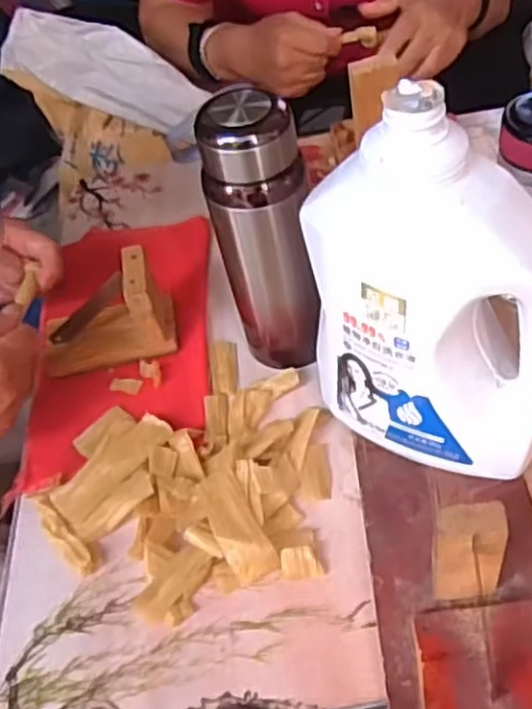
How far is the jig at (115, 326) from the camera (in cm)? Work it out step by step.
Edge pixels: (45, 330), (173, 304)
True size ≈ 10.9 cm
Size in the image = √((173 − 45)² + (330 − 304)²) = 131 px
Focal length ≈ 720 px
Distance from the camera = focal length × true size ÷ size in the image = 720 × 10.9 ÷ 131 = 59.9 cm
